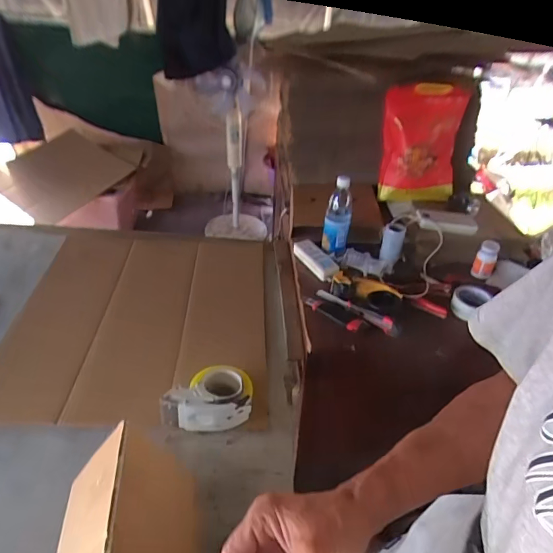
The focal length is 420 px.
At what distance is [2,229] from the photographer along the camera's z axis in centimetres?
139.8

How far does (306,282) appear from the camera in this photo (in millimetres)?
1108

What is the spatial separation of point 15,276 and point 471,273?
1.248 metres

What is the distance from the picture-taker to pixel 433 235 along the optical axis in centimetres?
114.8

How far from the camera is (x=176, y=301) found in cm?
151.3

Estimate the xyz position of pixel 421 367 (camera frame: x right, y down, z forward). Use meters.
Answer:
(0.323, 0.203, 0.939)

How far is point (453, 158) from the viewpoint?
1.200 meters

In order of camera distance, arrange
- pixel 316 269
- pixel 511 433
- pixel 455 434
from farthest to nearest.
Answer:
pixel 316 269, pixel 455 434, pixel 511 433

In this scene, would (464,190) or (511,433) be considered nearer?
(511,433)

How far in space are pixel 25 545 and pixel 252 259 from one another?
977mm

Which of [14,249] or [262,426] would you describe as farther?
[14,249]

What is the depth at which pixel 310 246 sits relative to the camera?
47.77 inches

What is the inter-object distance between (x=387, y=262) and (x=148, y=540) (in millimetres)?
836

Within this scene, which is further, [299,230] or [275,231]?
[275,231]

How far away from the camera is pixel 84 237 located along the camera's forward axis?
131.5 cm

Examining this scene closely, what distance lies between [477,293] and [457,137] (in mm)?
457

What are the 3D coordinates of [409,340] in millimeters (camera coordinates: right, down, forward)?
(290, 140, 920)

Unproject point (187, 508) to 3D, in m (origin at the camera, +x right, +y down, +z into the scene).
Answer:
(-0.141, 0.369, 0.672)

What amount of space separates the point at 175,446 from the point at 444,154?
1023mm

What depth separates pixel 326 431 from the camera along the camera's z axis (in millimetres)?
924

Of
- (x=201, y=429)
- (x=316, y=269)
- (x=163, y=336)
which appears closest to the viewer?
(x=201, y=429)

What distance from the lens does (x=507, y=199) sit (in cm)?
208.3

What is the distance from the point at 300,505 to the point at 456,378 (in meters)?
0.724
